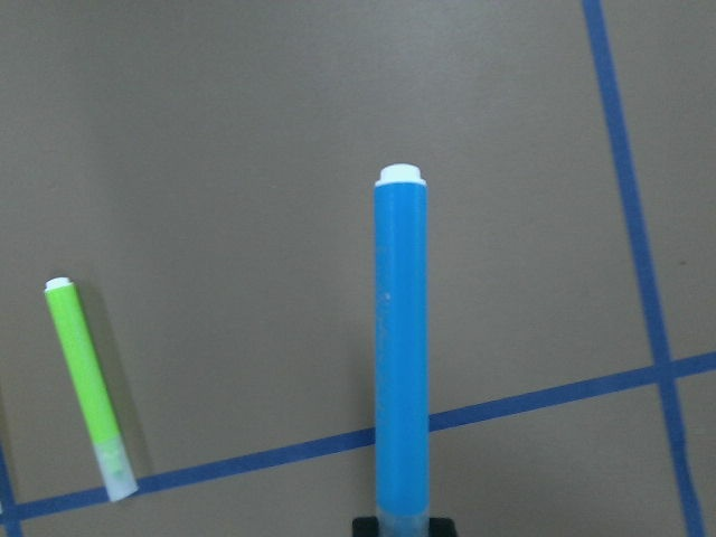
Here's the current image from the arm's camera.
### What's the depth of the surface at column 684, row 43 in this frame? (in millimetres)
In this image, the depth of the surface at column 684, row 43 is roughly 300 mm.

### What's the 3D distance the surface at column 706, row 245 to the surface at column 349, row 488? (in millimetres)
The distance separating the surface at column 706, row 245 and the surface at column 349, row 488 is roughly 257 mm.

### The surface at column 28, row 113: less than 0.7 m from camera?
yes

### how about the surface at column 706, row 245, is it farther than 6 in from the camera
yes

